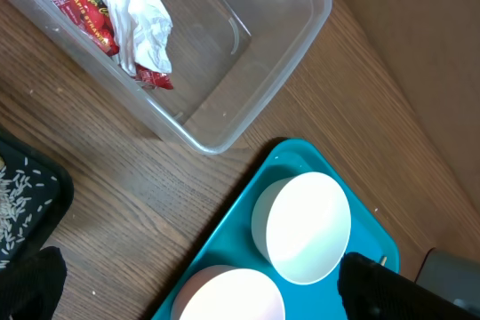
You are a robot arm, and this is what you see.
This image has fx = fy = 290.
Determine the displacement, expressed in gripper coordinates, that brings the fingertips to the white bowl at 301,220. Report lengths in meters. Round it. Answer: 0.12 meters to the right; 0.14 meters down; 0.21 meters forward
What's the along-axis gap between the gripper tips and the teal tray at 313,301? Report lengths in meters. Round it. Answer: approx. 0.19 meters
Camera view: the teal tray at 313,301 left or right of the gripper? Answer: right
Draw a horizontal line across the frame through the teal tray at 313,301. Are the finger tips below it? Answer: no
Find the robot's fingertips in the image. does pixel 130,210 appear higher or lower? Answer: higher
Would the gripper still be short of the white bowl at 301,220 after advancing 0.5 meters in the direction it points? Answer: no
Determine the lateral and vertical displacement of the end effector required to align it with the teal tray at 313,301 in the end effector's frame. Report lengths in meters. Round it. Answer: 0.15 meters to the right; 0.26 meters down
